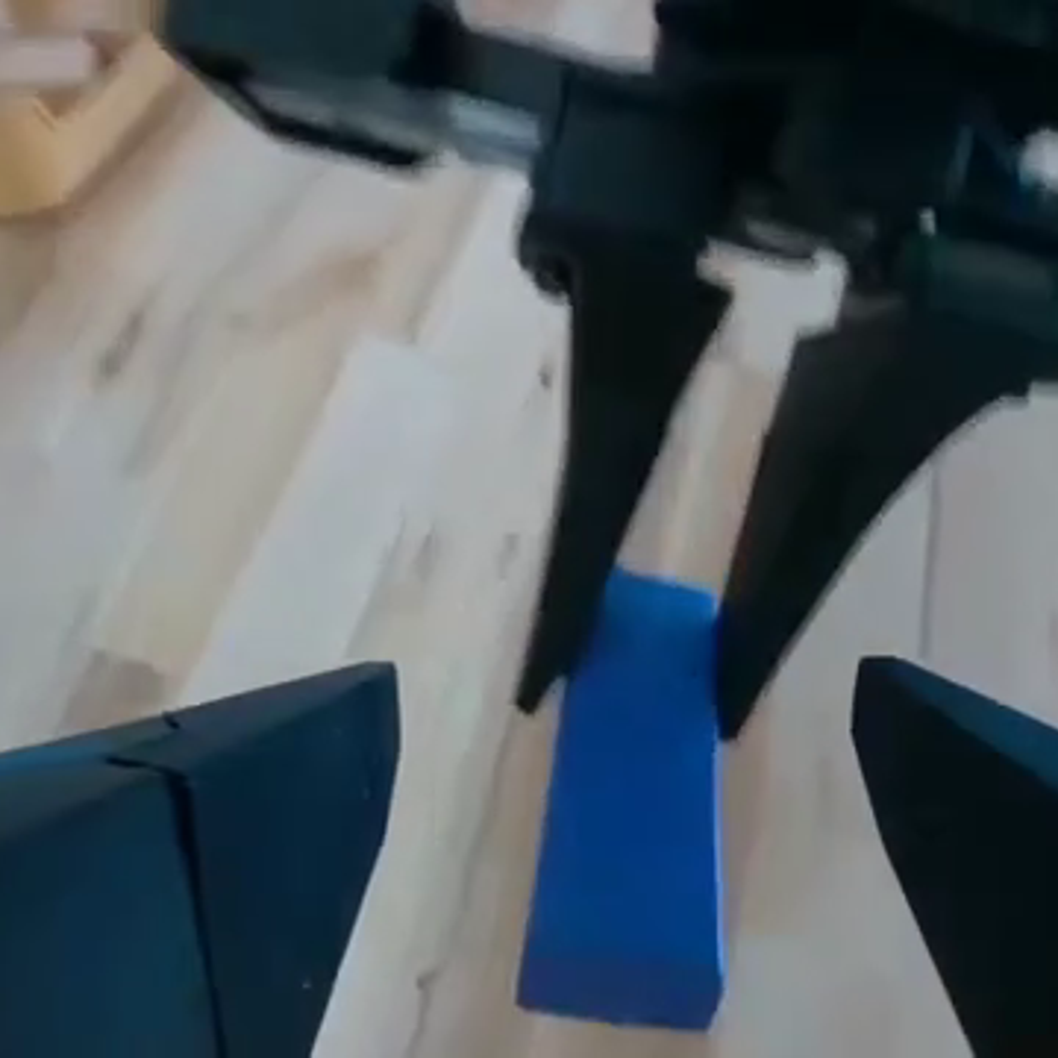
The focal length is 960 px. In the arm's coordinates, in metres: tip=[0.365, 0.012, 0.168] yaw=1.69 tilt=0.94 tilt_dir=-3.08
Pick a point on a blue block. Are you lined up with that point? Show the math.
Blue block: pixel (624, 944)
Where the gripper would land if it went straight down: (589, 798)
Offset right in the image: about 0.004 m
Offset up in the image: about -0.021 m
Image right, in the arm's axes = (cos(yaw), sin(yaw)) = (cos(1.69), sin(1.69)) = (-0.119, 0.993)
Image up, in the arm's axes = (-sin(yaw), cos(yaw)) = (-0.993, -0.119)
Move = offset right * image right + offset up * image up = 0.004 * (-0.119, 0.993) + (-0.021) * (-0.993, -0.119) = (0.020, 0.006) m
New position = tip + move = (0.365, 0.012) + (0.020, 0.006) = (0.385, 0.018) m
Length of the move = sqrt(0.020^2 + 0.006^2) = 0.021 m
Lined up (within 0.02 m)? 0.021 >= 0.02, so no
